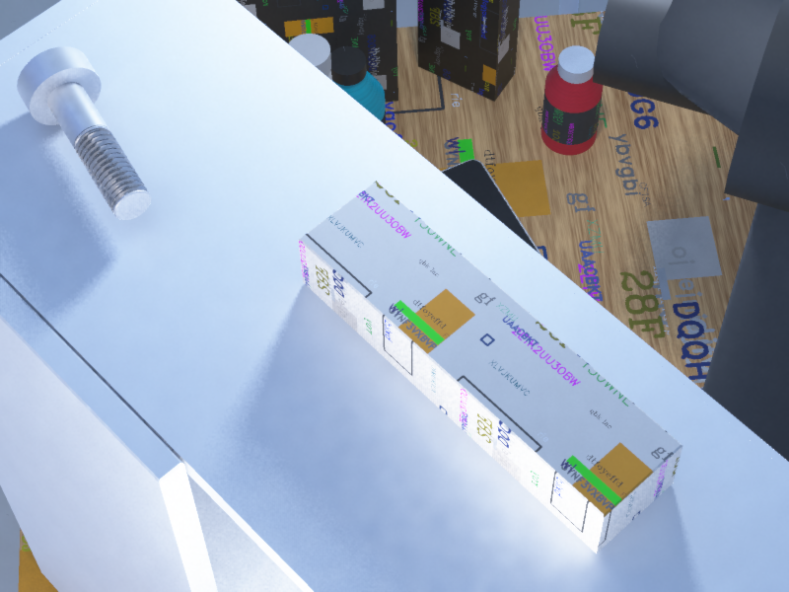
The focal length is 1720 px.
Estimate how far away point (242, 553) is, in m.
0.919
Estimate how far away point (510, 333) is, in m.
0.750
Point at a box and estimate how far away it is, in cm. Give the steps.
Pixel: (489, 365)
Edges: (331, 215), (647, 506)
Apparent span = √((647 - 331)² + (506 - 215)²) = 430 px
Physical span ≈ 19.3 cm
Distance = focal length × physical span / apparent span = 1720 × 19.3 / 430 = 77.2 cm
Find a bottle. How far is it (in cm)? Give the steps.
Pixel: (571, 103)
Edges: (543, 96), (600, 104)
Apparent span = √((600 - 543)² + (104 - 96)²) = 58 px
Physical span ≈ 4.8 cm
Distance = focal length × physical span / apparent span = 1720 × 4.8 / 58 = 142.3 cm
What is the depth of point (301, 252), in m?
0.786
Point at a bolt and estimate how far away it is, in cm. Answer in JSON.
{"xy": [71, 107], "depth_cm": 83.3}
